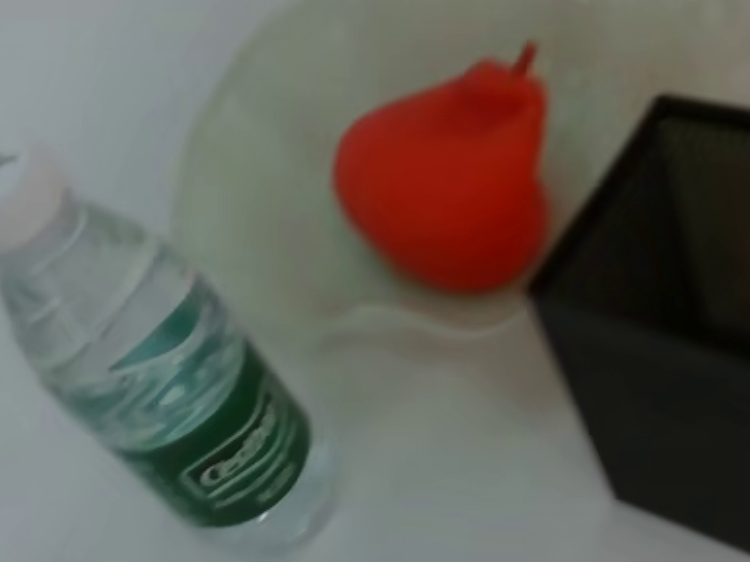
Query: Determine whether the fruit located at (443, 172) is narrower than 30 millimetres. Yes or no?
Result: No
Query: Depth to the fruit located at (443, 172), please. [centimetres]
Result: 40.7 centimetres.
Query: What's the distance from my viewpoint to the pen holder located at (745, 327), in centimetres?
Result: 37.1 centimetres.
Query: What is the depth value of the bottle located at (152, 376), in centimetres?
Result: Estimated at 34.2 centimetres.
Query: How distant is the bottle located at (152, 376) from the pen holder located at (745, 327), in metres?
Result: Close to 0.186 metres.
